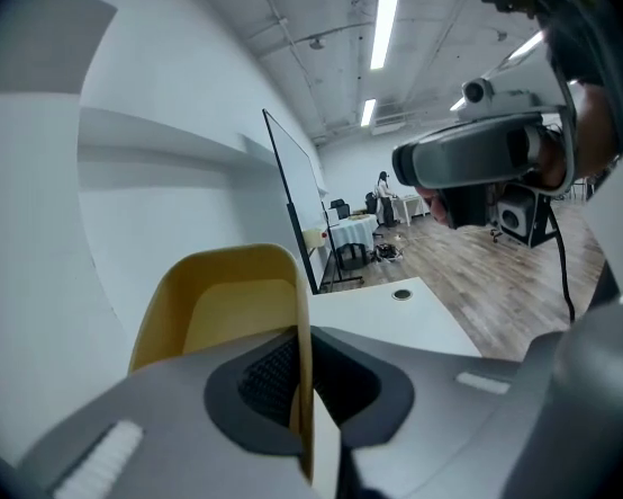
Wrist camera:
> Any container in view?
Yes
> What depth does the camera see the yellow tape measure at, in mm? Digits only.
Not found
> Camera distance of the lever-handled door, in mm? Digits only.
No lever-handled door in view
